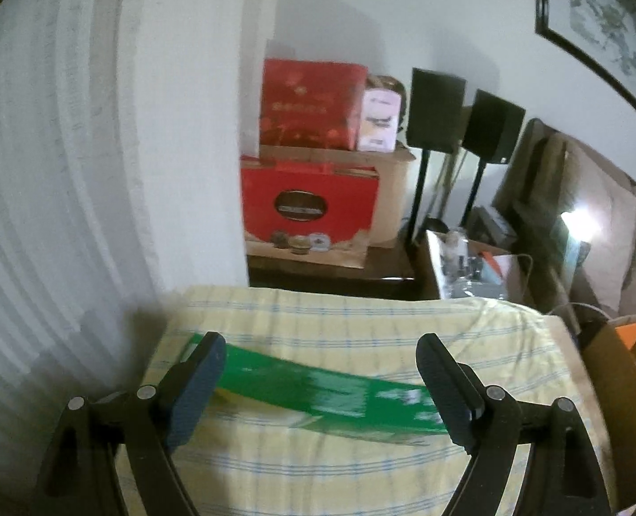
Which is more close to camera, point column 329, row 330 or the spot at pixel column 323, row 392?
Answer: The spot at pixel column 323, row 392.
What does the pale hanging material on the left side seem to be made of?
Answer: Fabric
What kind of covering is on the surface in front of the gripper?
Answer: A pale yellow checked cloth
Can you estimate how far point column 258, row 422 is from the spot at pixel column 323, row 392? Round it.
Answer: 3 inches.
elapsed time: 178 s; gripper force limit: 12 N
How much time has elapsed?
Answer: The elapsed time is 178 s.
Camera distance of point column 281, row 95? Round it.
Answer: 20 inches.
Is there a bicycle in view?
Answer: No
